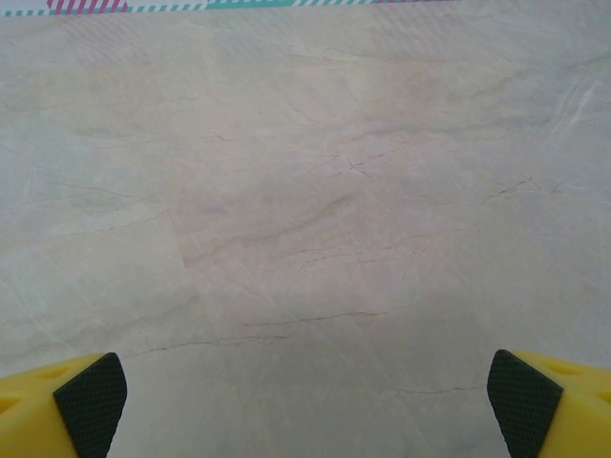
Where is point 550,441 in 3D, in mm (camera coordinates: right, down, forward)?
(48, 41, 72)

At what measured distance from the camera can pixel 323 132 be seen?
243 millimetres

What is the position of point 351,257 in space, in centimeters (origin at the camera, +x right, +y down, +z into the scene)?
(2.5, 1.3, 18.5)

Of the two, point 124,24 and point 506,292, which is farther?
point 124,24

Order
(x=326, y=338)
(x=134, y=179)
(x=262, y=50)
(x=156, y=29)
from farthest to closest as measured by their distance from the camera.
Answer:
(x=156, y=29), (x=262, y=50), (x=134, y=179), (x=326, y=338)

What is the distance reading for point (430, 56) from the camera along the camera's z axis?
0.292 m

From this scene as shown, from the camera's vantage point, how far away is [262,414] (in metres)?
0.144

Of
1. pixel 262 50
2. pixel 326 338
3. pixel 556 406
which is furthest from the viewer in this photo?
pixel 262 50

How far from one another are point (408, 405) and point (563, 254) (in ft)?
0.357

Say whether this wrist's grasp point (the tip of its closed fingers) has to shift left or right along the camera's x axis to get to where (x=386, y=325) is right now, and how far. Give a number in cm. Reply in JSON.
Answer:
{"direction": "right", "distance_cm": 3.5}

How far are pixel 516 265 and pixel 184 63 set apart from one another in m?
0.279

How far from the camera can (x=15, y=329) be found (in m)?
0.170

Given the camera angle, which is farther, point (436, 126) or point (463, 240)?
point (436, 126)

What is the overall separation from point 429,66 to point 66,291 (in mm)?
282

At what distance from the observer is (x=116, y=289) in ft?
0.590

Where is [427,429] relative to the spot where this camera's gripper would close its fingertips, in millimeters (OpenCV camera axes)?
(45, 39, 45)

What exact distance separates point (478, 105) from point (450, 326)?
165 millimetres

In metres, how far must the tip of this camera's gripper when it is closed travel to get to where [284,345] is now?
0.069

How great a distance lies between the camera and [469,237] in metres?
0.188

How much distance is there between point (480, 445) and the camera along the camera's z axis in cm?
13.4

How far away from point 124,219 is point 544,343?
212mm

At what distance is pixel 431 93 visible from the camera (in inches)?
10.34

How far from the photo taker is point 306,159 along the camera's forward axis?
8.97 inches

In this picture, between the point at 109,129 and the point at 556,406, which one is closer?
the point at 556,406

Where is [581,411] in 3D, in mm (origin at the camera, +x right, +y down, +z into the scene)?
(48, 31, 64)

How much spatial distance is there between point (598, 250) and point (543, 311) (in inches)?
1.91

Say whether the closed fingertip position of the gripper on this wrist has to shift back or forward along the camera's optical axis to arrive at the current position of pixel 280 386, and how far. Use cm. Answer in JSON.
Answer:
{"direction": "forward", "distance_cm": 5.7}
